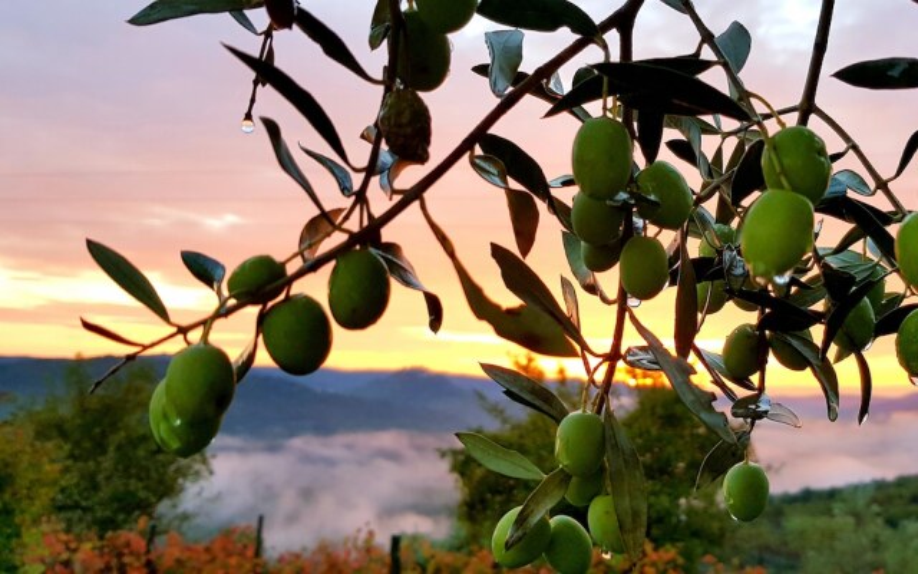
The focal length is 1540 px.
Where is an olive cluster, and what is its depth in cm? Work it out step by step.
Pixel: (281, 337)
Edge pixels: (152, 426), (379, 257)
Size in pixels = sqrt((379 - 152)^2 + (426 - 257)^2) = 283 px
Physical size: about 7.3 cm
Distance = focal length * physical size / size in pixels = 1540 * 7.3 / 283 = 39.7 cm
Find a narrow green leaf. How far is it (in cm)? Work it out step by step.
Pixel: (595, 81)
Edge pixels: (545, 114), (715, 62)
Size in pixels = sqrt((715 - 545)^2 + (114 - 62)^2) = 178 px
Physical size: about 5.0 cm
Distance = focal length * physical size / size in pixels = 1540 * 5.0 / 178 = 43.3 cm
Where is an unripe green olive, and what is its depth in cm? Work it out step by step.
Pixel: (776, 233)
Edge pixels: (759, 276), (793, 193)
Size in pixels = sqrt((793 - 759)^2 + (276 - 193)^2) = 90 px
Physical size: about 2.2 cm
Distance = focal length * physical size / size in pixels = 1540 * 2.2 / 90 = 37.6 cm
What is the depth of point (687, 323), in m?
0.475
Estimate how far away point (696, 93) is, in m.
0.410
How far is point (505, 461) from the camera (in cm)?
53.1
